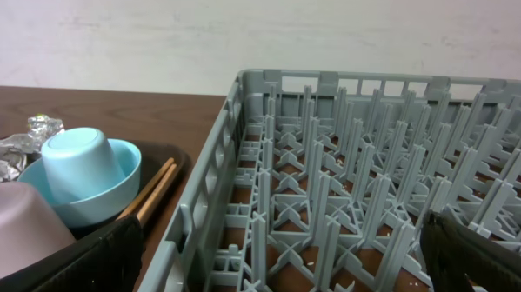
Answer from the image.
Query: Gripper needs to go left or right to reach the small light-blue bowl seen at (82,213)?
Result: left
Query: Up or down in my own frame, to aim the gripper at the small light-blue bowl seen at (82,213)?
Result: down
